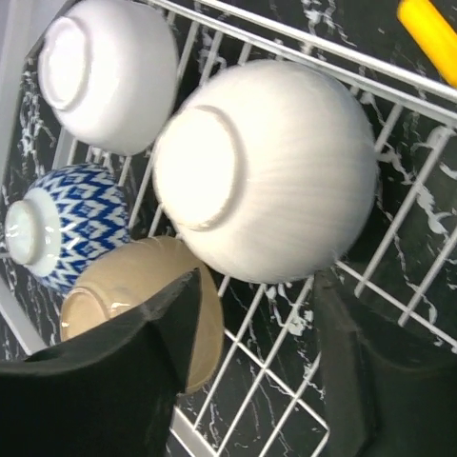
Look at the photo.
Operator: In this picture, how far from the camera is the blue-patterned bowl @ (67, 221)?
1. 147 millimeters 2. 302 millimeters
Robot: 2.
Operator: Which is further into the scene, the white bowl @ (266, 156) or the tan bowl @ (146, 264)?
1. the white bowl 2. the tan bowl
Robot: 2.
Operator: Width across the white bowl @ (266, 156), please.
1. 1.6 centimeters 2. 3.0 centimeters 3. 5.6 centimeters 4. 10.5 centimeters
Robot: 4.
